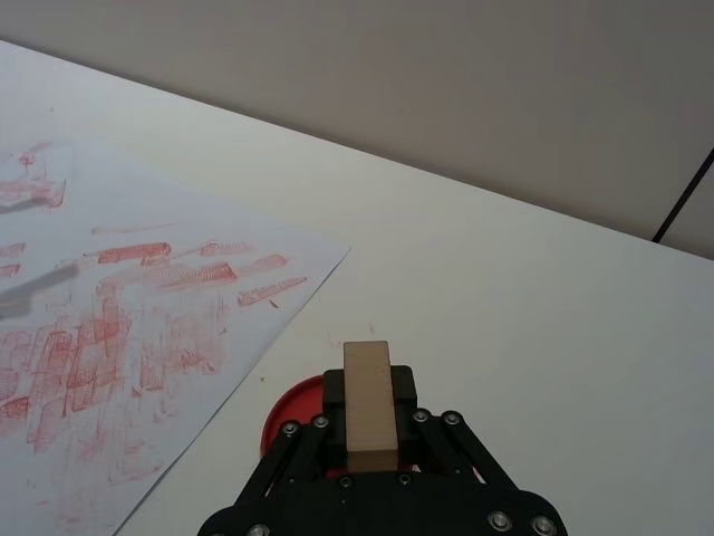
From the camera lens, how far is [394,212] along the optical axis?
31.4 cm

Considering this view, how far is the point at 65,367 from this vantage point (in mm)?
211

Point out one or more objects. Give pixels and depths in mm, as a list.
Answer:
- stamp (367, 393): 151 mm

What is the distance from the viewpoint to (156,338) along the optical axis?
0.744ft

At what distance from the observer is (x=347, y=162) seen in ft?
1.18

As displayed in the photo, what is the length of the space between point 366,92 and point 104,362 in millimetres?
277

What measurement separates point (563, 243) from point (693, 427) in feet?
0.43

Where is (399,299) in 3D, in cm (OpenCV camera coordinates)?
(2.4, 1.8, 25.7)

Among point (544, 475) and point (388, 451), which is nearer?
point (388, 451)

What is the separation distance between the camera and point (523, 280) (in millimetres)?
273

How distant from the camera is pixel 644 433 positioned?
204 mm

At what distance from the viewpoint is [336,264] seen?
27.5cm

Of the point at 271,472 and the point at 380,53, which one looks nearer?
the point at 271,472

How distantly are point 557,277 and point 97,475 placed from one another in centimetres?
26.4

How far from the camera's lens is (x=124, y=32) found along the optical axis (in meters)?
0.44

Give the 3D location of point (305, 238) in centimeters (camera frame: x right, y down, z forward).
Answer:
(-3.6, -2.0, 28.9)

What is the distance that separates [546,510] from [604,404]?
5.53 inches
